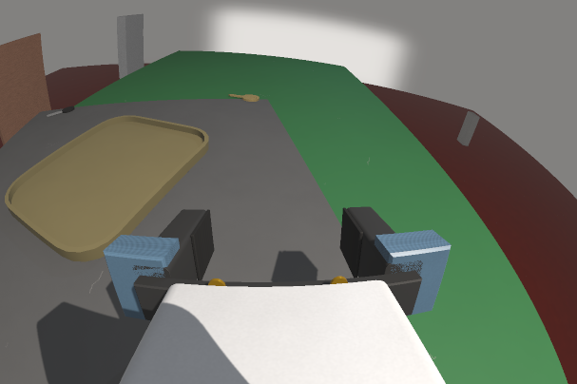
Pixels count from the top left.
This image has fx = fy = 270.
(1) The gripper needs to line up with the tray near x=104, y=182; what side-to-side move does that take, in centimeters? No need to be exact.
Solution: About 16 cm left, I think.
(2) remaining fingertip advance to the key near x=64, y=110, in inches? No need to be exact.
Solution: Still 9 in.
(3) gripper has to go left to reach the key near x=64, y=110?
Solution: yes
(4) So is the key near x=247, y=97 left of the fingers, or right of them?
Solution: Going by the photo, left.
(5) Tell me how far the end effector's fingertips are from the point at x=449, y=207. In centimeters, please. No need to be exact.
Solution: 21 cm, roughly.
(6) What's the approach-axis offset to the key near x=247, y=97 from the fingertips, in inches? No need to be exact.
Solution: Estimated 13 in.
